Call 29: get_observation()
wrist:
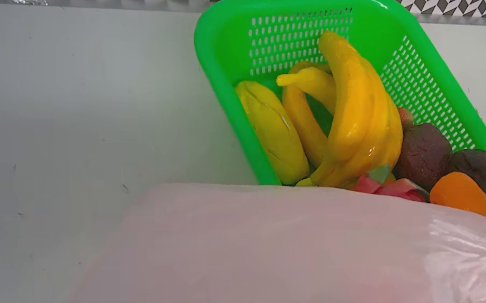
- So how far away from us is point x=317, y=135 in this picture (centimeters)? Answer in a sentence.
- Point x=317, y=135 sits 41.0 centimetres from the camera.
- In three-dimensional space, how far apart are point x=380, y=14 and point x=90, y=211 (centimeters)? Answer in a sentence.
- Taking depth into account, point x=380, y=14 and point x=90, y=211 are 37.2 centimetres apart.
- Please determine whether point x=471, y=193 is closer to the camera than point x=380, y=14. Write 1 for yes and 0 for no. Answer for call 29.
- 1
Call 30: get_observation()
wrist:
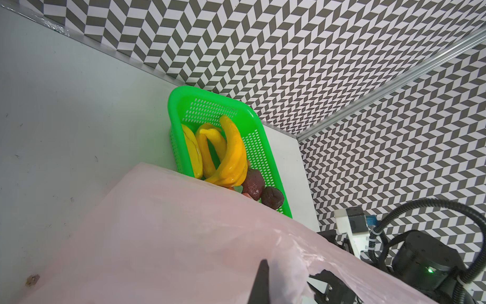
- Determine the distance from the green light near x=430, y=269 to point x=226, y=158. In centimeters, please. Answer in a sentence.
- Between the green light near x=430, y=269 and point x=226, y=158, the distance is 36.4 centimetres.
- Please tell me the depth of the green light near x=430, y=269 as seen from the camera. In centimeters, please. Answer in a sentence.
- The green light near x=430, y=269 lies at roughly 19.4 centimetres from the camera.
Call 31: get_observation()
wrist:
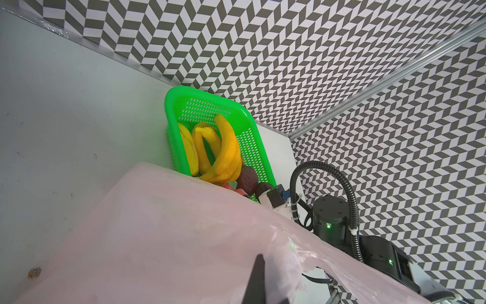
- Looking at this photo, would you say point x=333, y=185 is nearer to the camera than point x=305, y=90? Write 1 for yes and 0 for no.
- 0
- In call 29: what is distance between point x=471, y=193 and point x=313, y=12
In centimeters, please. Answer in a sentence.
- Between point x=471, y=193 and point x=313, y=12, the distance is 26.8 centimetres.
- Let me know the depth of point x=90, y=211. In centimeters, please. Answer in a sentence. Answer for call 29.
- The distance between the lens and point x=90, y=211 is 40.5 centimetres.
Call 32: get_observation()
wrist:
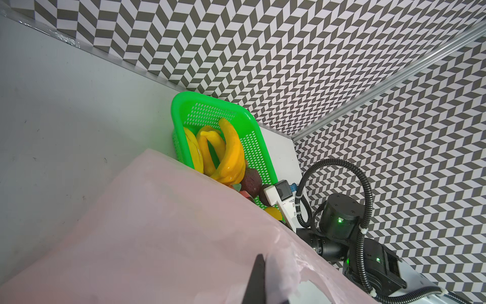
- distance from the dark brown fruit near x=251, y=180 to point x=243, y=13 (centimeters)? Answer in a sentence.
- Between the dark brown fruit near x=251, y=180 and point x=243, y=13, the distance is 36.5 centimetres.
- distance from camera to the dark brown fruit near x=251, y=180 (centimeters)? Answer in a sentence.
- Seen from the camera, the dark brown fruit near x=251, y=180 lies at a depth of 46.8 centimetres.
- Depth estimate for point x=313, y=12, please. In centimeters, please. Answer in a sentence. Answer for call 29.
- In camera coordinates, point x=313, y=12 has a depth of 43.3 centimetres.
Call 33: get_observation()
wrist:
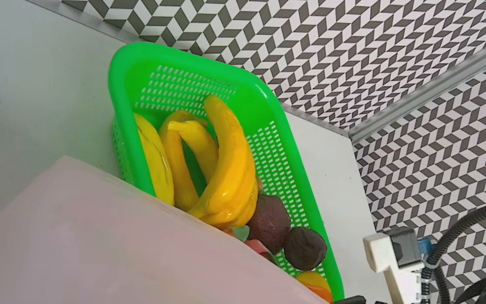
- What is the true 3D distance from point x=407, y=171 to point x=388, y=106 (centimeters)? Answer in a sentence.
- Taking depth into account, point x=407, y=171 and point x=388, y=106 are 16.1 centimetres apart.
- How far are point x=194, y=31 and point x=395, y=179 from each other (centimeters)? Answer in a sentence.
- distance from point x=194, y=31 to point x=395, y=179 is roughly 58.7 centimetres
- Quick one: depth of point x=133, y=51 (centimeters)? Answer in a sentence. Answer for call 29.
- The photo places point x=133, y=51 at a depth of 50.1 centimetres.
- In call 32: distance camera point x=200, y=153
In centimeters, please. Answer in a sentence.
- The distance between the camera and point x=200, y=153 comes out to 40.1 centimetres.
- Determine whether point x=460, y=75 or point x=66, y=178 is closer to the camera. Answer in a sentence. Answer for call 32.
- Of point x=460, y=75 and point x=66, y=178, the camera is closer to point x=66, y=178.
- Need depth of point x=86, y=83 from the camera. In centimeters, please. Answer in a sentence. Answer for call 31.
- The camera sees point x=86, y=83 at a depth of 32.7 centimetres.
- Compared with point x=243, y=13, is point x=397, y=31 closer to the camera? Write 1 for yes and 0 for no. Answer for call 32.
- 0
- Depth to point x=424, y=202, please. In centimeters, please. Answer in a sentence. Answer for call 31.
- Point x=424, y=202 sits 59.8 centimetres from the camera.
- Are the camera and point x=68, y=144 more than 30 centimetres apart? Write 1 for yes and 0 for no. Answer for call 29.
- 1
